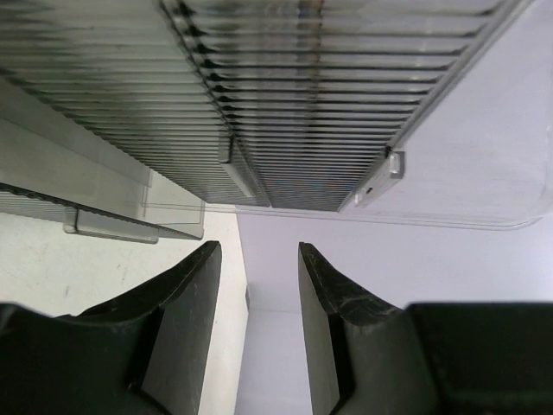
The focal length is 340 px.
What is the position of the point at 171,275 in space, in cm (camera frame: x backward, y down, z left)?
(-10.2, 1.9, 3.0)

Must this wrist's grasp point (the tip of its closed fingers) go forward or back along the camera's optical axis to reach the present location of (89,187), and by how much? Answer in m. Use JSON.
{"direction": "forward", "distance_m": 0.060}

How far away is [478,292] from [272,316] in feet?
1.862

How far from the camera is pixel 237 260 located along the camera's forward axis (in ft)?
2.434

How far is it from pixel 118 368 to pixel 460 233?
0.719 metres

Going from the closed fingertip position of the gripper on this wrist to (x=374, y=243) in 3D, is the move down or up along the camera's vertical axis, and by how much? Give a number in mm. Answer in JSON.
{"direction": "down", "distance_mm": 52}

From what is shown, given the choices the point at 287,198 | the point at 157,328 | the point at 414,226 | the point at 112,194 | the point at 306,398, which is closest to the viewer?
the point at 157,328

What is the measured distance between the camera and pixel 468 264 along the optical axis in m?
0.734

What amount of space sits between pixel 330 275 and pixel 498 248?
0.734m

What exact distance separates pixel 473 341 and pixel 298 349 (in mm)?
1036

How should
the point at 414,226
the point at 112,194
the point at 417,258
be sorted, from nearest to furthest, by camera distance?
the point at 112,194, the point at 414,226, the point at 417,258

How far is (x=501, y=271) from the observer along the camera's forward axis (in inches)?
29.15

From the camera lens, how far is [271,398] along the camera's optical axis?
90.6 cm

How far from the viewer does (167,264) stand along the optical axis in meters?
0.352

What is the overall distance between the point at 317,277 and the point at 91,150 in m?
0.174

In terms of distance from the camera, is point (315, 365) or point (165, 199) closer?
point (315, 365)

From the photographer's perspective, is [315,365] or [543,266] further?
[543,266]

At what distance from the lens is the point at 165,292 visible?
88 millimetres

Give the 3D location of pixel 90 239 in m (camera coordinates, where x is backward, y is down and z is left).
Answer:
(-0.218, 0.018, 0.116)

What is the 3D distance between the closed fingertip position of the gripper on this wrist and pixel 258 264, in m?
0.691

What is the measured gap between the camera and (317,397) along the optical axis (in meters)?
0.084

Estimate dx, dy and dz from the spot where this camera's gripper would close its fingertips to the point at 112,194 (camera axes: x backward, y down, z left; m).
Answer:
(-0.086, -0.028, 0.104)

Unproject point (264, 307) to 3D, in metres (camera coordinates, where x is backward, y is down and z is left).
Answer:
(-1.025, 0.291, 0.015)

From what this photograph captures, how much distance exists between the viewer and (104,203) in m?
0.226

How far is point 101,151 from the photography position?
0.219 metres

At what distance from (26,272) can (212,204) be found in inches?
5.00

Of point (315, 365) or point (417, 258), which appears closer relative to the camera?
point (315, 365)
